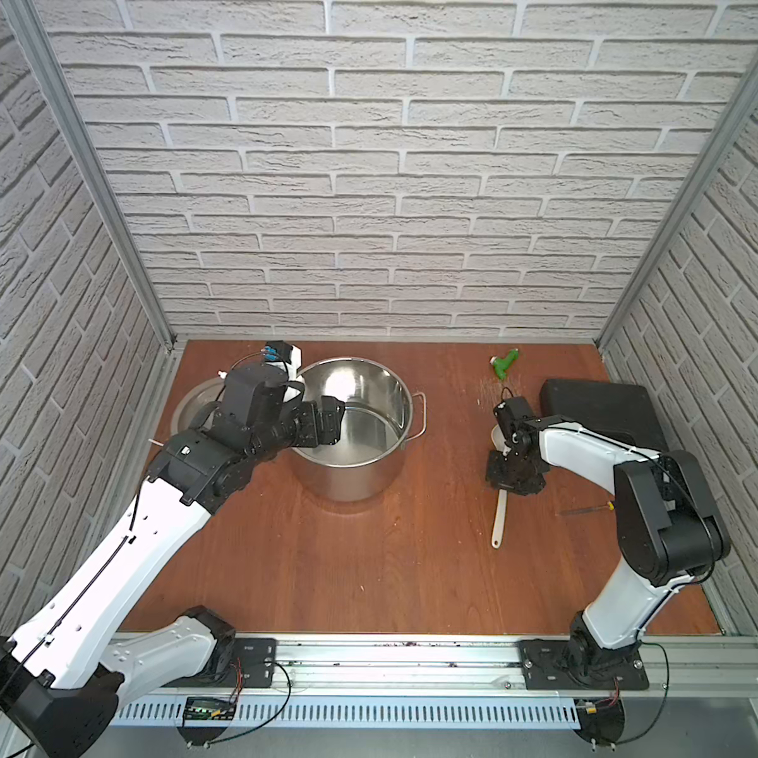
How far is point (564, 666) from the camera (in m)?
0.744
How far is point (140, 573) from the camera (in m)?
0.423
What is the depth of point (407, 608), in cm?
81.4
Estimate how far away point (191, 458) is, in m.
0.469
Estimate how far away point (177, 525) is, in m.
0.439
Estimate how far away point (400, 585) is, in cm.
83.3
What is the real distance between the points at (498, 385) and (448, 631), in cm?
58.3
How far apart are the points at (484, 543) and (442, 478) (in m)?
0.154
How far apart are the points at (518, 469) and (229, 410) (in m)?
0.534
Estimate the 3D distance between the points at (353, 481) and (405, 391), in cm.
21.8
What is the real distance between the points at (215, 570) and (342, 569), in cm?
23.8
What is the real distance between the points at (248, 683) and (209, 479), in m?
0.476
